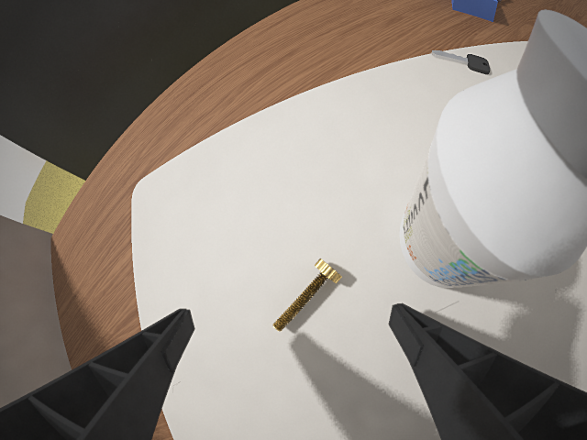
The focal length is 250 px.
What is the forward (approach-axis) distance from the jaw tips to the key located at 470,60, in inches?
Estimated 3.0 in.
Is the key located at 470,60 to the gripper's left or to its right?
Right!
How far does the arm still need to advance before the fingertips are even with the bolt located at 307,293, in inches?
Estimated 1.1 in.
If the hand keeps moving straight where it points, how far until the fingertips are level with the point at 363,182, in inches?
Looks like 2.2 in.
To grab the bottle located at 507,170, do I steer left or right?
Right, I think.
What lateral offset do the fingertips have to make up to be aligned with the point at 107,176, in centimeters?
Close to 20.9 cm to the left.
